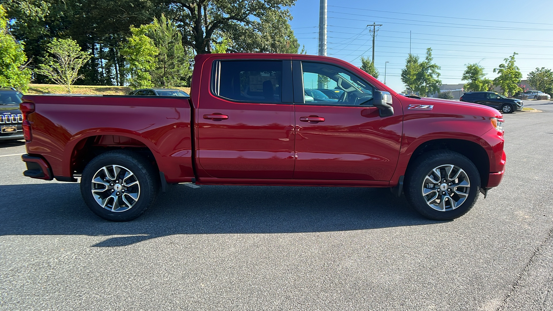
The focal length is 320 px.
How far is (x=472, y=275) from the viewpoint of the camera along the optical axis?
2773 mm

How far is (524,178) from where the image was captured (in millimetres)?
6016

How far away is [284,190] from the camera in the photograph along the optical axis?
5.24m

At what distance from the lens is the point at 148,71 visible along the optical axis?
21.4 meters

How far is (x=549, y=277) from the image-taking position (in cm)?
274

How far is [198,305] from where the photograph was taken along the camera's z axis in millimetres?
2348

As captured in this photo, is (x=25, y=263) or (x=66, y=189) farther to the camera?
(x=66, y=189)

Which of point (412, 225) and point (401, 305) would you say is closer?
point (401, 305)

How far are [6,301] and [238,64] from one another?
3.14 metres

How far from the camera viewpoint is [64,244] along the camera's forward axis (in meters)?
3.31

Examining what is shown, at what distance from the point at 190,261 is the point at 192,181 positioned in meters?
1.20

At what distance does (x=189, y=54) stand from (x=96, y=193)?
30332 mm

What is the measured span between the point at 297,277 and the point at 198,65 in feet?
8.93

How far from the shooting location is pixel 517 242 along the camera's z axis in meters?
3.40

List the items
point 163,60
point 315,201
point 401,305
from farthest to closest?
1. point 163,60
2. point 315,201
3. point 401,305

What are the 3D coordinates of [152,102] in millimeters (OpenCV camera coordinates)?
(-1452, -627, 3736)

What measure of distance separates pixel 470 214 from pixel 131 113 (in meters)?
4.46

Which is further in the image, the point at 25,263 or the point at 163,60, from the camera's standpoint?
the point at 163,60

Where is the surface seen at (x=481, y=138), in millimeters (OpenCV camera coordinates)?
(2459, -205, 3807)

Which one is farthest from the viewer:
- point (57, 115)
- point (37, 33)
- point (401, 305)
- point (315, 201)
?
point (37, 33)

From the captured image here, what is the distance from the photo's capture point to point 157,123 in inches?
146

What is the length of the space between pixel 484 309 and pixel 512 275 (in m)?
0.70

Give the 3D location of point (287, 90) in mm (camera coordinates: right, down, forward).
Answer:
(136, -786, 3838)
